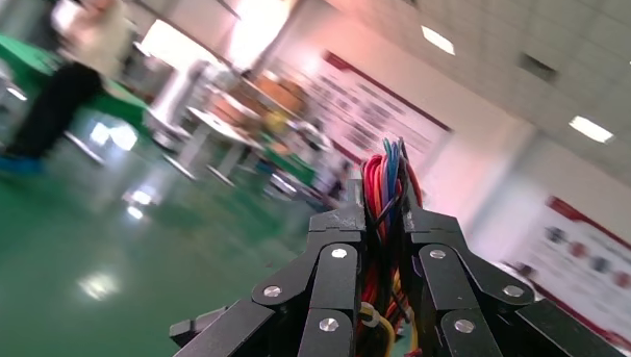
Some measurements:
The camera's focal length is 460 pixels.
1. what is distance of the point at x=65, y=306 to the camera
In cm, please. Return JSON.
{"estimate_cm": 209.5}
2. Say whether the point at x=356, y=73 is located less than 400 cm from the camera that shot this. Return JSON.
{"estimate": false}
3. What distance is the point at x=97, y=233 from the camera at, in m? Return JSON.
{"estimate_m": 2.797}
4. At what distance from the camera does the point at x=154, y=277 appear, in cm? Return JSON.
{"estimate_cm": 269.1}
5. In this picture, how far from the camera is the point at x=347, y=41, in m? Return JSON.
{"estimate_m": 5.820}
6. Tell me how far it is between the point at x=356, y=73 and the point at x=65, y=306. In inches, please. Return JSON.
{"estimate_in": 176.0}
